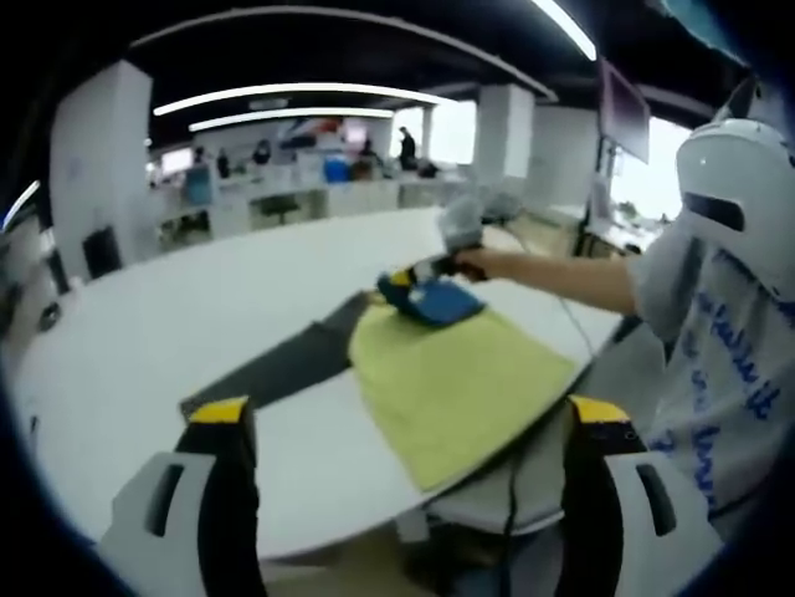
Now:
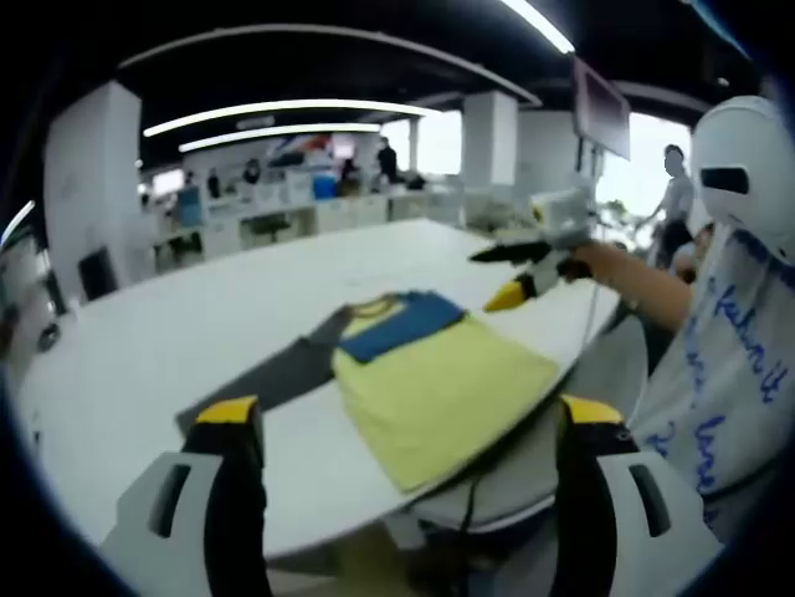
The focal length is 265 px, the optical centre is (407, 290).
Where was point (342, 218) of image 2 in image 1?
[353, 202]
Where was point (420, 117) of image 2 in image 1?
[434, 105]
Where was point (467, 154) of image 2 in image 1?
[481, 145]
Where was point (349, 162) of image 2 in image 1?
[361, 147]
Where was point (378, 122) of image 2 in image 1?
[391, 108]
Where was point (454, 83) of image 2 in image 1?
[469, 74]
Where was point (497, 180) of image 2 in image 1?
[510, 173]
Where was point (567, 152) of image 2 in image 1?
[581, 150]
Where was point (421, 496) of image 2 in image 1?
[439, 495]
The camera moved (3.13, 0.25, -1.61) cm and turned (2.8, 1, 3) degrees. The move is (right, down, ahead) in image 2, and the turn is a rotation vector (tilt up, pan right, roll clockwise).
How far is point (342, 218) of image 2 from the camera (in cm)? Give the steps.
Same point in image 1: (353, 202)
Lens distortion: small
Corrected for the turn = (353, 202) rotated by (-2.8, -1, -3) degrees = (345, 219)
Shift in x = 345 - 342 = 3 px, too small to triangulate
Depth by eye ~ 259.3 cm
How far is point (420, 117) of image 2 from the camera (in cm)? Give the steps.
Same point in image 1: (434, 105)
Lens distortion: too large to triangulate
Depth by eye ~ 555.4 cm
